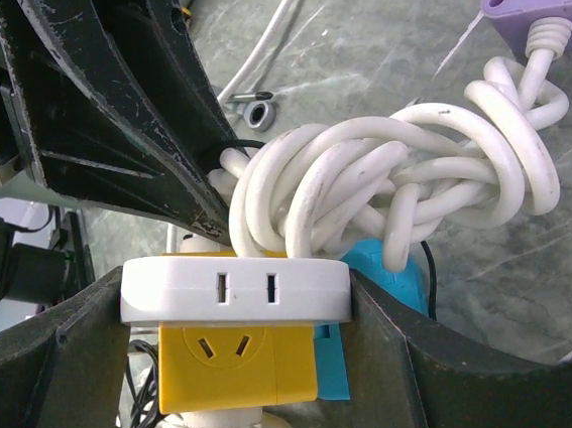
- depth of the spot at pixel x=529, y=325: 16.3 centimetres
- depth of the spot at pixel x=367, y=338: 10.5 centimetres
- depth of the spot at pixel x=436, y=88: 22.2 centimetres
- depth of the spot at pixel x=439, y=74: 22.3 centimetres
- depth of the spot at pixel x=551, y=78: 18.4 centimetres
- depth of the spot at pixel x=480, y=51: 21.1 centimetres
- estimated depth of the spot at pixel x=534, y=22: 17.0 centimetres
